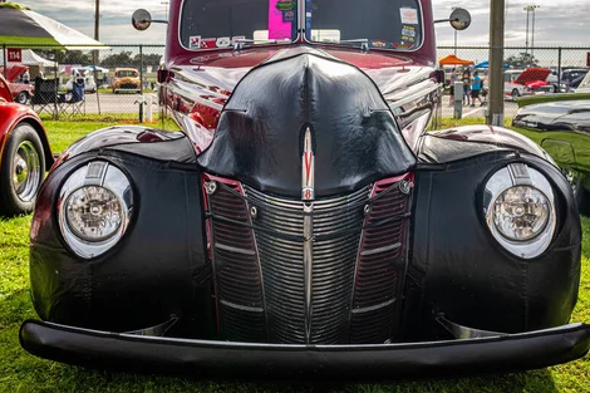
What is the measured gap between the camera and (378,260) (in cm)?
237

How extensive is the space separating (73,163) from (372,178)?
1099 mm

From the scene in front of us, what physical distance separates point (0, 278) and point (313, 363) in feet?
9.57

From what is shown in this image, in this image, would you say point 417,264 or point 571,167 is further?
point 571,167

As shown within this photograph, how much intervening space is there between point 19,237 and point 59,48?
11.7 metres

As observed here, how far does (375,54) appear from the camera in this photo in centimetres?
378

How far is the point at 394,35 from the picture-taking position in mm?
3964

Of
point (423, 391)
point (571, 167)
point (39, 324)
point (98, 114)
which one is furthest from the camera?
point (98, 114)

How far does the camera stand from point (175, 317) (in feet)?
8.14

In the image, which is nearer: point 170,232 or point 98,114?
point 170,232

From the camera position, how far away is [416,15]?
4086 mm

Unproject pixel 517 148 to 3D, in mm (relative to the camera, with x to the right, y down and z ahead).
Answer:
(840, -180, 2543)

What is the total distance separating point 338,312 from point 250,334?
0.33m

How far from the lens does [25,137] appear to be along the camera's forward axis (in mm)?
6011

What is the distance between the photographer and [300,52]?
2829 mm

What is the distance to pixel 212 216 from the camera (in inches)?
94.4

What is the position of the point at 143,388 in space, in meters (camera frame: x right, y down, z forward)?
(-0.61, 0.77, 2.77)

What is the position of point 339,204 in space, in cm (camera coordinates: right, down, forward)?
(15, 2, 225)

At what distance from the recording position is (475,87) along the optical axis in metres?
24.0

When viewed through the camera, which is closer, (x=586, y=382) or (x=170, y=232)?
(x=170, y=232)

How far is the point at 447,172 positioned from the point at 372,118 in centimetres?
37

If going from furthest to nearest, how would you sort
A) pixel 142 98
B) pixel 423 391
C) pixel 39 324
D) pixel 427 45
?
pixel 142 98 > pixel 427 45 > pixel 423 391 > pixel 39 324

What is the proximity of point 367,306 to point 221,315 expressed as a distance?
53 cm
